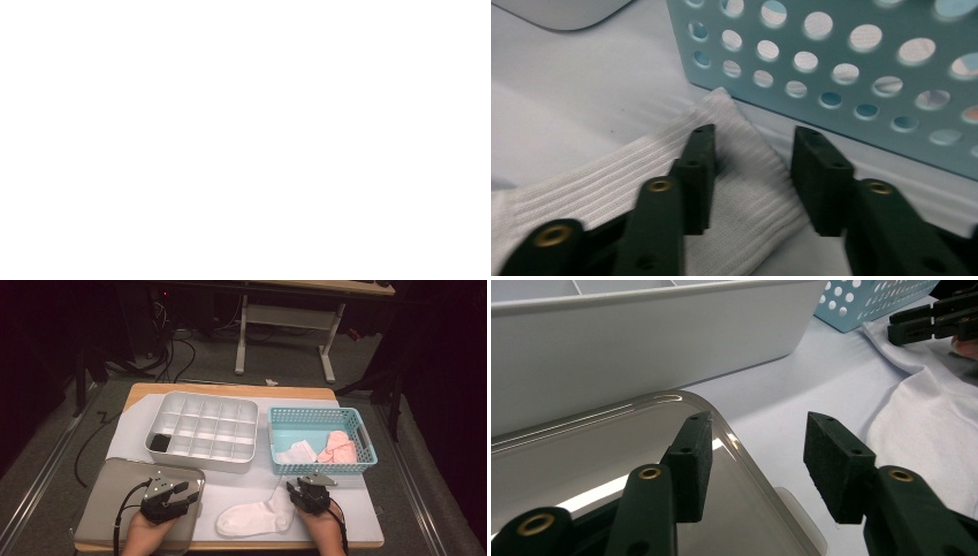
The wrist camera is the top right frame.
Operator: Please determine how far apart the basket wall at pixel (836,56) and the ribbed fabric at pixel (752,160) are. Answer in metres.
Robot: 0.048
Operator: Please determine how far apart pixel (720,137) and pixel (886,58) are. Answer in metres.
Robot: 0.064
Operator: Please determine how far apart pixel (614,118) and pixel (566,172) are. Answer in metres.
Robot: 0.035
